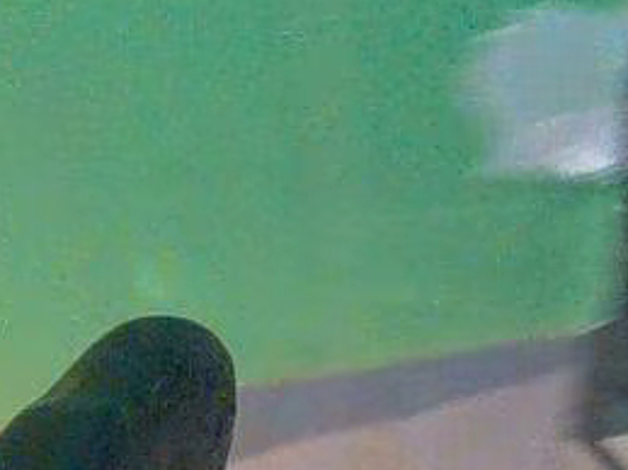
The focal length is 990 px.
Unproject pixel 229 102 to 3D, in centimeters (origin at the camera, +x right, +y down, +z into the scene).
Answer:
(-1.5, -2.4, 19.1)

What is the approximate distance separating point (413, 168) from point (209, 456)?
115 millimetres

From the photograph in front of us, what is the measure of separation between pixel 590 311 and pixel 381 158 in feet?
0.233

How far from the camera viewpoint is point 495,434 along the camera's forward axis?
0.880ft

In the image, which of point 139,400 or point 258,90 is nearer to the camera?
point 139,400

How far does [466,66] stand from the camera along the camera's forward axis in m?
0.191

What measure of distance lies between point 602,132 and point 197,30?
0.275 feet

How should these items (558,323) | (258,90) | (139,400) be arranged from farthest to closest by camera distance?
(558,323), (258,90), (139,400)

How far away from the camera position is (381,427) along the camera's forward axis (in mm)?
259

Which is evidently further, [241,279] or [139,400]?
[241,279]

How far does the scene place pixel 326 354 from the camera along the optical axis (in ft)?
0.754

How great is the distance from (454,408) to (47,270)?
0.111m

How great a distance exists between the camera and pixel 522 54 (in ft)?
0.628

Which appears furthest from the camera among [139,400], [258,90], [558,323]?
[558,323]

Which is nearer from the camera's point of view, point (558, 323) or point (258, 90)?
point (258, 90)

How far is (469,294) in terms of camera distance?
22.5 centimetres

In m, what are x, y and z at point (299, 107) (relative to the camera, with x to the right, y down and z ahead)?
(-0.002, -0.024, 0.193)

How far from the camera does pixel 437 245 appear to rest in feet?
0.707

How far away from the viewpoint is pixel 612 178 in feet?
0.687

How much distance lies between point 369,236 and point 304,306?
0.074ft

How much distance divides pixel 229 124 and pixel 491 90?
0.168ft

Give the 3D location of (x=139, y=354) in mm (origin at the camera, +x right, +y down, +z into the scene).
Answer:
(-15, 11, 91)

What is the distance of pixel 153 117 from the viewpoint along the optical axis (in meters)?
0.190
